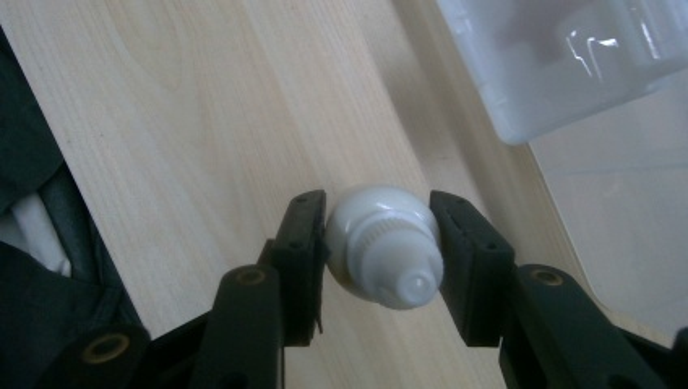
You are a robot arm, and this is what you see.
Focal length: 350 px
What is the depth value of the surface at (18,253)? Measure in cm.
24.4 centimetres

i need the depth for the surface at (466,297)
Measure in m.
0.076 metres

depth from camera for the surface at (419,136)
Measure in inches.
7.1 inches

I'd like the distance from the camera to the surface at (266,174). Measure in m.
0.176 metres

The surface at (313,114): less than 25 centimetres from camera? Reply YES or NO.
YES

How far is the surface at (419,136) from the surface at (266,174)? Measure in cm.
7.9 centimetres

